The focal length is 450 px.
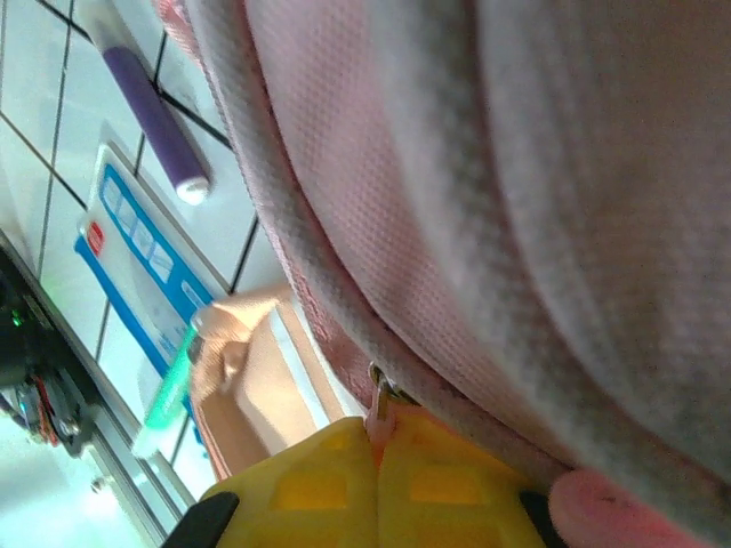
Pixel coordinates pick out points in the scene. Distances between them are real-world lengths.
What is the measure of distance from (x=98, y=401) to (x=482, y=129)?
0.354 metres

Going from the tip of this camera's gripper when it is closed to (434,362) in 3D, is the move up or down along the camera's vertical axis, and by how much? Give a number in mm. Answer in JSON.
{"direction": "up", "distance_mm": 22}

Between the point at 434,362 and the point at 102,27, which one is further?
the point at 102,27

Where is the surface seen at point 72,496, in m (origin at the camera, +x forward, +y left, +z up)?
(0.377, 0.247, -0.184)

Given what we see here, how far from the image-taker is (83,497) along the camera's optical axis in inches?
14.34

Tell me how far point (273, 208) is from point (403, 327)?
27 millimetres

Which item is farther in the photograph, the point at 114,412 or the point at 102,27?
the point at 114,412

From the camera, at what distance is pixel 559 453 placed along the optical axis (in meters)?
0.061

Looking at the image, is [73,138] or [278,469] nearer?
[278,469]

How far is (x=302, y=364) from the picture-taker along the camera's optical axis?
0.535ft

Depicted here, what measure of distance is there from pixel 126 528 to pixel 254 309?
0.868ft

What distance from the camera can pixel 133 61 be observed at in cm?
23.3

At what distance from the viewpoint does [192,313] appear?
0.233m

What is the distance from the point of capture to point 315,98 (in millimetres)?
65

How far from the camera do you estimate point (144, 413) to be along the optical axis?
287 millimetres

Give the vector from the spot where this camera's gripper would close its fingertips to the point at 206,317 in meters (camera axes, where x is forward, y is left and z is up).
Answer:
(0.092, 0.067, 0.018)

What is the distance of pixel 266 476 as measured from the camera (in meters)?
0.069

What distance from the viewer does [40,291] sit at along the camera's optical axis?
35.9 cm

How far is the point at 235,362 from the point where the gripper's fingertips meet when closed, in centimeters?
11.3

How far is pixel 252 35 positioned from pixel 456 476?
7.2cm

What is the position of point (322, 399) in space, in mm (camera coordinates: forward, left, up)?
(161, 15, -43)

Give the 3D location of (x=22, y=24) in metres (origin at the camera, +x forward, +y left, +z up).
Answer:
(0.312, 0.239, 0.177)

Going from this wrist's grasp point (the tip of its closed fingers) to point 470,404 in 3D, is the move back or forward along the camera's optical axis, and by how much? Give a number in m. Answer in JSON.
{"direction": "back", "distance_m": 0.025}

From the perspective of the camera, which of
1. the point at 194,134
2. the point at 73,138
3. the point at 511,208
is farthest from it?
the point at 73,138

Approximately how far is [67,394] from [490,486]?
1.164 feet

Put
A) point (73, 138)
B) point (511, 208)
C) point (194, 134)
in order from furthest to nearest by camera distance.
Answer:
point (73, 138), point (194, 134), point (511, 208)

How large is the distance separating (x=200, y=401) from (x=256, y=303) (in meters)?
0.054
